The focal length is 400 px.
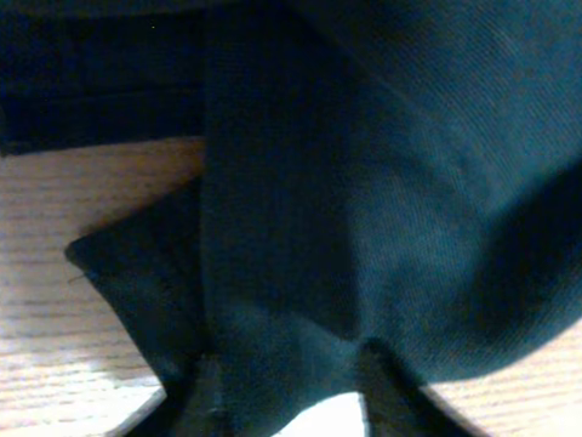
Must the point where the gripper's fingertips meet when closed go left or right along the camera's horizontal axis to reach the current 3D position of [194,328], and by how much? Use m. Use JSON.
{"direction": "left", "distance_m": 0.023}

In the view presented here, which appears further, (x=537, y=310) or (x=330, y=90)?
(x=537, y=310)

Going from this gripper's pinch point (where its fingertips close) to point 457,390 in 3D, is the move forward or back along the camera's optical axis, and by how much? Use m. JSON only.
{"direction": "forward", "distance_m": 0.029}

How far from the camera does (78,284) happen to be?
0.090m

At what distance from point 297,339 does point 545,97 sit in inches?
3.30

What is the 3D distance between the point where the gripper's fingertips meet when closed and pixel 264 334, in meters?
0.009

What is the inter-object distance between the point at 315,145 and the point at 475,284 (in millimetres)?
59

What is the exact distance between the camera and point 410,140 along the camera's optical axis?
88mm

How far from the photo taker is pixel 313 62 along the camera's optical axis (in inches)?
3.23

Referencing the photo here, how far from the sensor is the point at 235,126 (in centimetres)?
8.3

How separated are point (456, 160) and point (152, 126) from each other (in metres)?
0.068

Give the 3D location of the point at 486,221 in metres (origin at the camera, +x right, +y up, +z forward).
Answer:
(0.050, -0.001, 0.100)

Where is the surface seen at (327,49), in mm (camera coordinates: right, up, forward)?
(8, 35, 81)

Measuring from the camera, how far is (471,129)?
89mm

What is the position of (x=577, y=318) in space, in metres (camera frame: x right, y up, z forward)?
(0.081, -0.028, 0.110)

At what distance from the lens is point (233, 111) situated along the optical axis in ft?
0.269

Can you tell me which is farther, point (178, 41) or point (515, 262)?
point (515, 262)

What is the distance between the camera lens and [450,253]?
0.327 feet

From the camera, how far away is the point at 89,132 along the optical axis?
0.259ft

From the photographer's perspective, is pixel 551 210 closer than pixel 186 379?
No

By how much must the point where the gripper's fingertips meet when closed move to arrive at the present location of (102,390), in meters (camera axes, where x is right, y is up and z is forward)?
(-0.048, -0.010, 0.004)

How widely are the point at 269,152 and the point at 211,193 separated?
0.051ft

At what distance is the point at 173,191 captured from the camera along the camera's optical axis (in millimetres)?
86

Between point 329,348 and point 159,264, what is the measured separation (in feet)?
0.154
